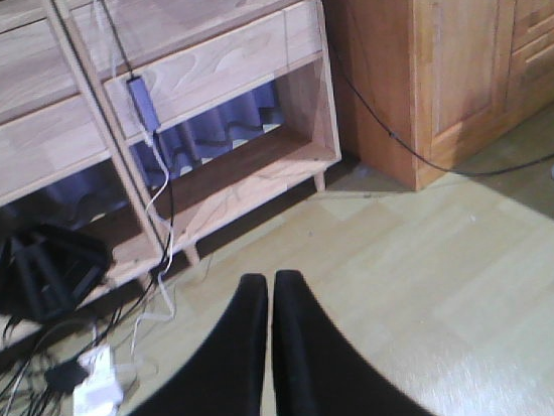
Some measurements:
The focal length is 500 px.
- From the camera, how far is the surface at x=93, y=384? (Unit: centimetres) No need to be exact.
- 114 cm from the camera.
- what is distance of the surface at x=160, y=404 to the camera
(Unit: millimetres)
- Looks like 69 mm.
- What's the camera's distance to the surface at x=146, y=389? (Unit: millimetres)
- Depth: 1183 mm.
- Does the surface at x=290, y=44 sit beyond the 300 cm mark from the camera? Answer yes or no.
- No.
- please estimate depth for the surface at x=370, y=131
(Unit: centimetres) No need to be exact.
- Roughly 156 cm from the viewpoint.
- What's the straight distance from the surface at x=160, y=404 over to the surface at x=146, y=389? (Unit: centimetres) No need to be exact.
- Close to 122 cm.
